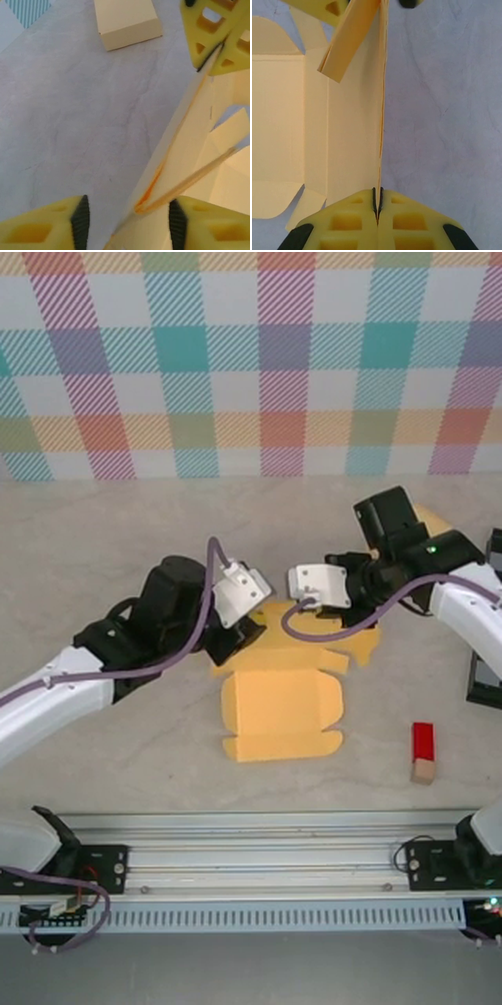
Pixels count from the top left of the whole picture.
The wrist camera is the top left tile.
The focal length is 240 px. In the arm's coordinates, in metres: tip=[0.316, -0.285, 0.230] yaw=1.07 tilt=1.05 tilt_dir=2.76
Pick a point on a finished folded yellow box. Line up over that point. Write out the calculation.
Finished folded yellow box: at (125, 11)
Spot straight below the gripper: (130, 210)
Gap right in the picture ≈ -0.033 m
Gap up in the picture ≈ 0.366 m
Picture right, in the arm's axes = (cos(yaw), sin(yaw)) = (cos(1.07), sin(1.07)) = (0.480, 0.877)
Picture up, in the arm's axes = (-sin(yaw), cos(yaw)) = (-0.877, 0.480)
Move = gap right * picture right + gap up * picture up = -0.033 * (0.480, 0.877) + 0.366 * (-0.877, 0.480) = (-0.337, 0.147) m
Target = tip + move = (0.316, -0.285) + (-0.337, 0.147) = (-0.021, -0.138) m
Length of the move = sqrt((-0.337)^2 + 0.147^2) = 0.368 m
Already lined up (within 0.02 m)? 0.368 >= 0.02, so no
